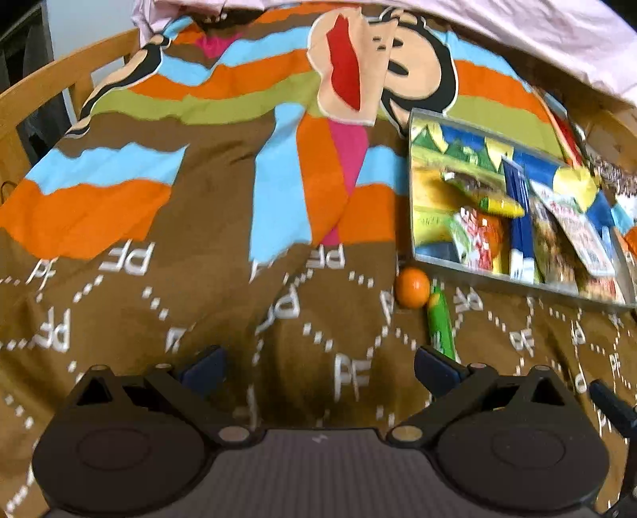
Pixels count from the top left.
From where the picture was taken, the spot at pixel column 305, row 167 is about 276 mm away.
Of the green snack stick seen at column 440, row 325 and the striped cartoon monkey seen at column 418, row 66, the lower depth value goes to the green snack stick.
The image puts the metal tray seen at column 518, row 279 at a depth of 235 mm.
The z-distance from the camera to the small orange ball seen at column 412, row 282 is 240 mm.
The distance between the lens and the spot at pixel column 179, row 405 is 70 mm.
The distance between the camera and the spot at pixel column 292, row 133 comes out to 292 mm.
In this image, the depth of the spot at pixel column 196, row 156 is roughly 225 mm.
